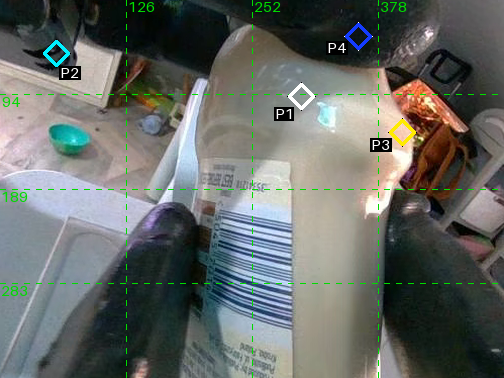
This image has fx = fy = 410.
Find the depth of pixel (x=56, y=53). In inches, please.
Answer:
3.6
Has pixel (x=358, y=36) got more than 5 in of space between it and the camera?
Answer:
No.
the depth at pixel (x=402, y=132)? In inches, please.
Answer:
3.0
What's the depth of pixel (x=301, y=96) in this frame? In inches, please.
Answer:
2.8
